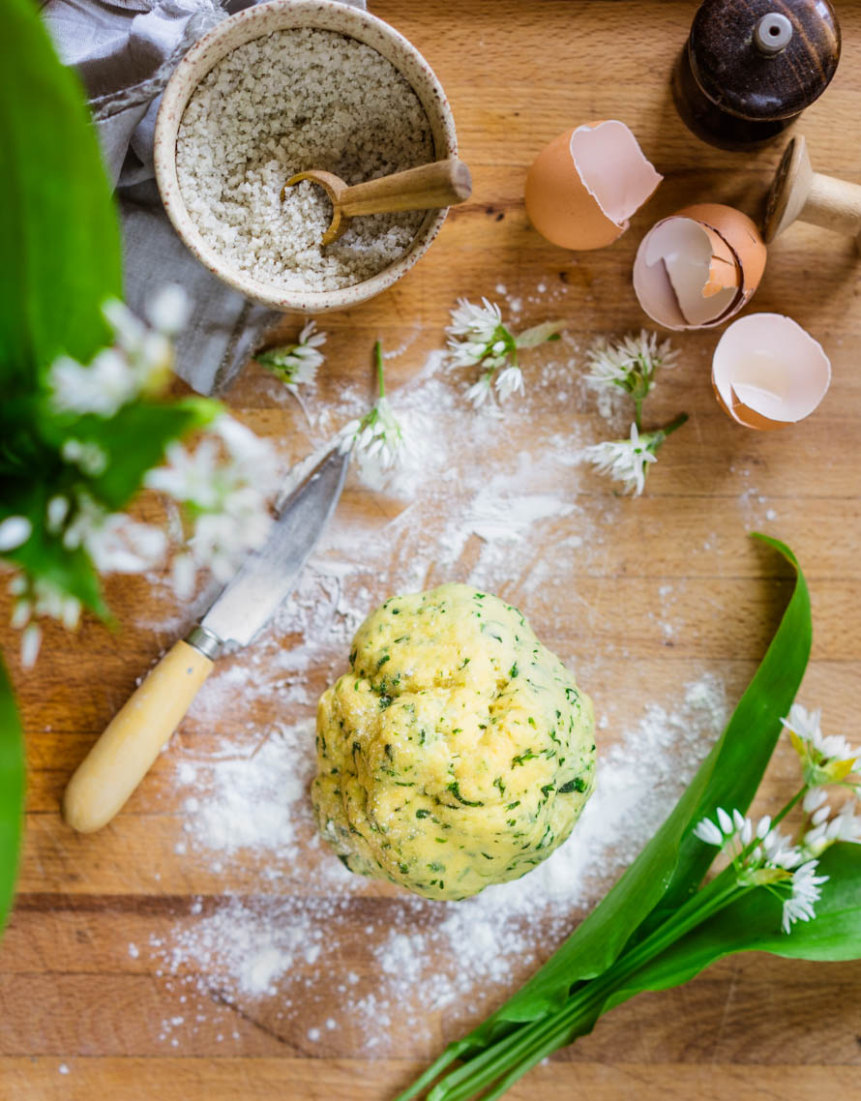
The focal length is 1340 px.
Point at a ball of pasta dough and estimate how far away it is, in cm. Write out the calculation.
Location: (451, 745)
Edges: (430, 898), (470, 589)
Size in the image = √((470 − 430)² + (898 − 589)²) = 312 px
True size ≈ 11.4 cm
Distance from the camera = focal length × true size ÷ size in the image = 1340 × 11.4 ÷ 312 = 49.0 cm
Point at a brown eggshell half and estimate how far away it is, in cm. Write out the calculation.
Location: (588, 185)
Edges: (541, 233), (635, 137)
Size in the image = √((635 − 541)² + (233 − 137)²) = 134 px
True size ≈ 5.2 cm
Distance from the camera = focal length × true size ÷ size in the image = 1340 × 5.2 ÷ 134 = 52.0 cm
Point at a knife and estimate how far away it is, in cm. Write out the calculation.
Location: (201, 653)
Edges: (70, 824), (347, 455)
Size in the image = √((347 − 70)² + (824 − 455)²) = 461 px
True size ≈ 18.4 cm
Distance from the camera = focal length × true size ÷ size in the image = 1340 × 18.4 ÷ 461 = 53.5 cm
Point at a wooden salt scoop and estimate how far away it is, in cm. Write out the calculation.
Location: (389, 193)
Edges: (283, 197), (470, 182)
Size in the image = √((470 − 283)² + (197 − 182)²) = 188 px
True size ≈ 6.6 cm
Distance from the camera = focal length × true size ÷ size in the image = 1340 × 6.6 ÷ 188 = 47.0 cm
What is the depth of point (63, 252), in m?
0.345
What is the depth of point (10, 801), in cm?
37.0
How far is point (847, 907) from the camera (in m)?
0.526
